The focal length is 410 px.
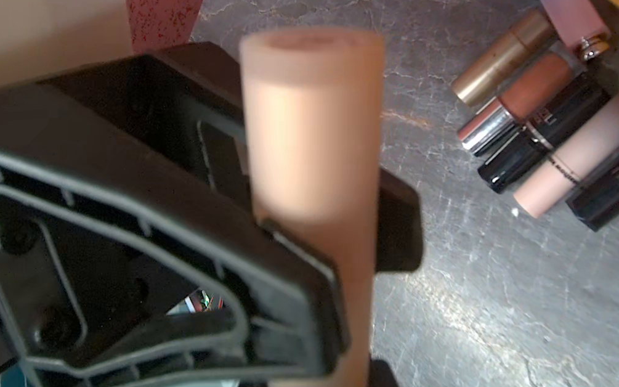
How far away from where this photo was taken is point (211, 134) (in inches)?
4.38

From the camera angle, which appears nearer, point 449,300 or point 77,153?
point 77,153

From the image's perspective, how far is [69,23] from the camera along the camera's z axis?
0.10 meters

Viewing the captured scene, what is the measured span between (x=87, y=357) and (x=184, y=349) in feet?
0.10

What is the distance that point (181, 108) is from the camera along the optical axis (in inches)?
4.31

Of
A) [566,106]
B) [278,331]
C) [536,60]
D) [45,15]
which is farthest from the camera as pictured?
[536,60]

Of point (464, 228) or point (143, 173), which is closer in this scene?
point (143, 173)

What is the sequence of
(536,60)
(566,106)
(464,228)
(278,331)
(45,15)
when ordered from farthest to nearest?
1. (464,228)
2. (536,60)
3. (566,106)
4. (45,15)
5. (278,331)

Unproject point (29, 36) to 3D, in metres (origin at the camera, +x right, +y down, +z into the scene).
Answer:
(-0.069, -0.036, 0.100)

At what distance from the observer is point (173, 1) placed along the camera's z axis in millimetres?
602

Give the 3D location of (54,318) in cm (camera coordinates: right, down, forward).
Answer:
(-5.5, 2.5, 9.3)

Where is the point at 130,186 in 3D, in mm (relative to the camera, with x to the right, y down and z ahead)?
(-29, -1, 67)

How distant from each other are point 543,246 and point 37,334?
0.25 metres

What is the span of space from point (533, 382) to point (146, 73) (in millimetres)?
253

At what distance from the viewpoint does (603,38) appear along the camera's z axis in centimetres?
21.5

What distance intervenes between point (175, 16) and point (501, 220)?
1.815ft

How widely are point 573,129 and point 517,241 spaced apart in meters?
0.07

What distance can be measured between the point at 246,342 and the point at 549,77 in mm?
230

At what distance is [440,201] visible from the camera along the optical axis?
0.29m

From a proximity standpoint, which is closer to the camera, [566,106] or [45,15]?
[45,15]

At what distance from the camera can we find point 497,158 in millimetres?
245

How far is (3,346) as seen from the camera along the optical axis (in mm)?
106

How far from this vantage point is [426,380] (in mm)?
291
